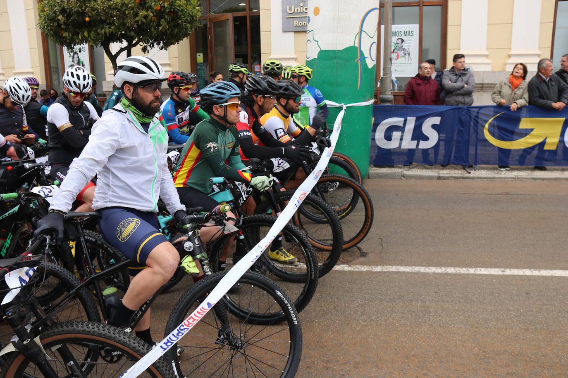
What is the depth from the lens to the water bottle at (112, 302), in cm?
321.7
